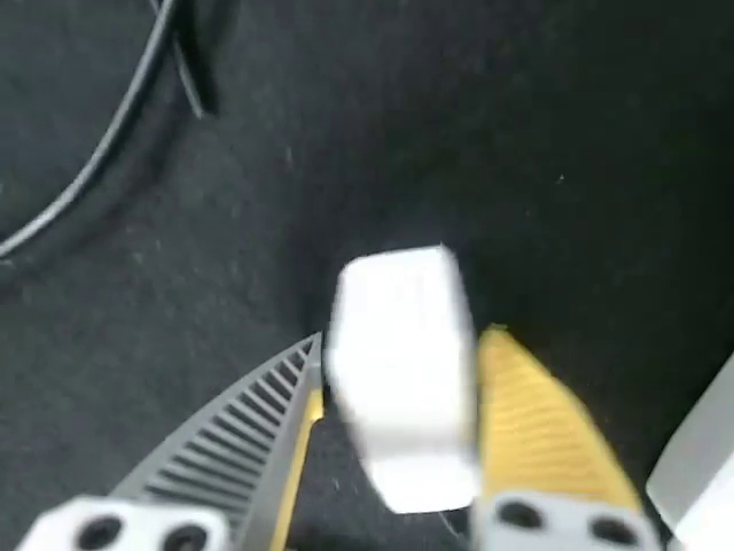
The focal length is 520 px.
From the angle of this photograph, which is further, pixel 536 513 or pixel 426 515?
pixel 426 515

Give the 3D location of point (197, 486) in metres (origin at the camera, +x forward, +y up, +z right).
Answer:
(0.081, -0.034, -0.024)

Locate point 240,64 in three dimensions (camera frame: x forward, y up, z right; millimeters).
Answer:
(108, 42, -24)

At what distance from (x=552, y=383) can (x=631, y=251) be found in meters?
0.036

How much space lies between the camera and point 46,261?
12.3cm

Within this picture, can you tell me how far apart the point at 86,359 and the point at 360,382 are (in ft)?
0.243

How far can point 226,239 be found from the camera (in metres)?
0.119

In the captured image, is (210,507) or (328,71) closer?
(210,507)

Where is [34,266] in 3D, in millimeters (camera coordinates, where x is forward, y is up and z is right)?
(124, 1, -76)

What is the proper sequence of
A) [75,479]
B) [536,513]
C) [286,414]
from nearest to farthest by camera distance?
1. [536,513]
2. [286,414]
3. [75,479]

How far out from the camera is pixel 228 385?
129mm

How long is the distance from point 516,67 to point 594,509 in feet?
0.263

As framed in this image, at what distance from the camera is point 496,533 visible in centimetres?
7.0

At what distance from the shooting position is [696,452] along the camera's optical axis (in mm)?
116

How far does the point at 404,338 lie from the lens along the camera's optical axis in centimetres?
9.9

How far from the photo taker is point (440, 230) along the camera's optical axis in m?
0.115

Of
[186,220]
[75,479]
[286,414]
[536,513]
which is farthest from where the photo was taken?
[75,479]

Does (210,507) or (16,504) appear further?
(16,504)

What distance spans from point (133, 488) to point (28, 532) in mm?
100

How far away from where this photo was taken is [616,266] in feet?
0.376

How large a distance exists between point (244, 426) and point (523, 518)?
0.049 metres

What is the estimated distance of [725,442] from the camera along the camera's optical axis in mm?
110
